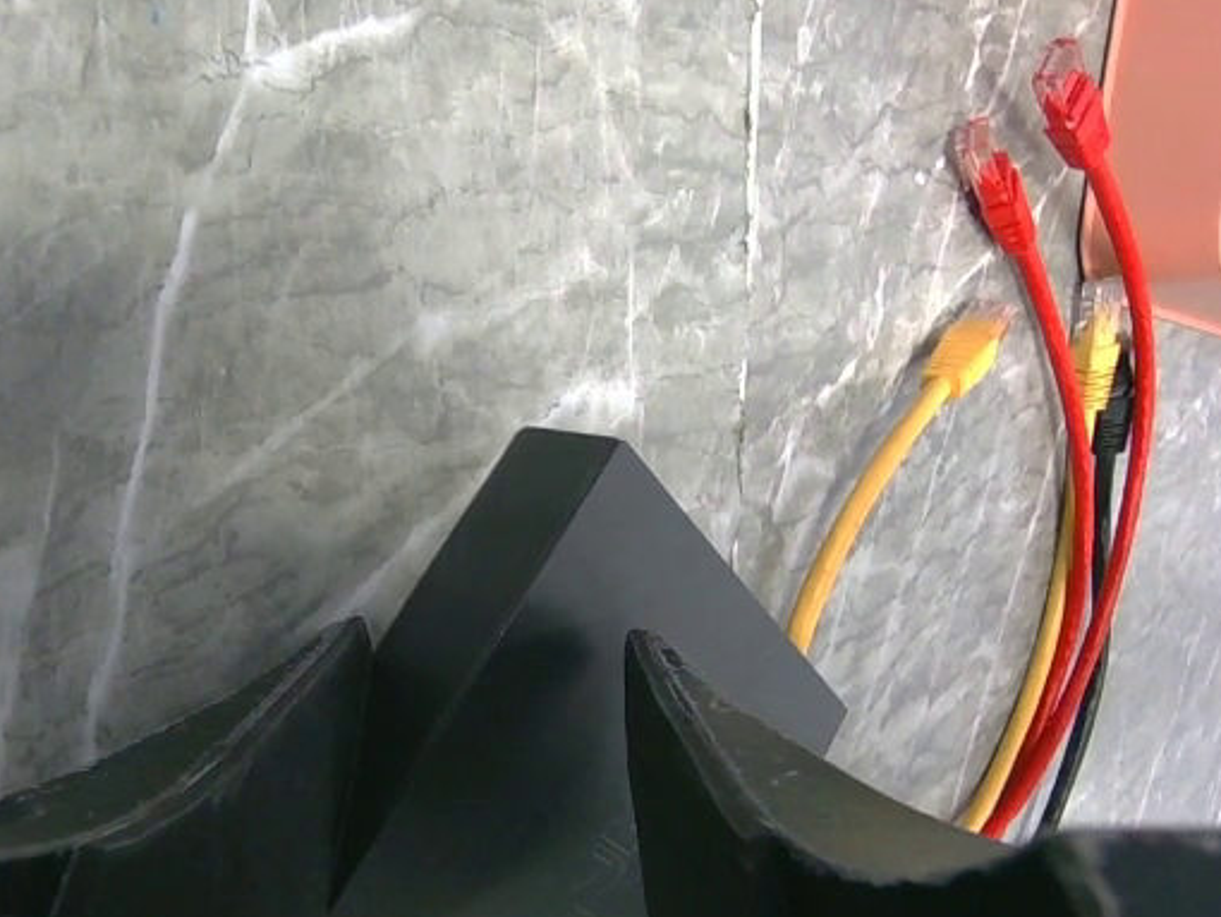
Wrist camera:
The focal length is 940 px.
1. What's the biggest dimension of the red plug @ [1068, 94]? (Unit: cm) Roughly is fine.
Approx. 4 centimeters.
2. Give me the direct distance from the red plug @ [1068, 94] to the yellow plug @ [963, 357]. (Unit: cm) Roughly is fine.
Approx. 9 centimeters.
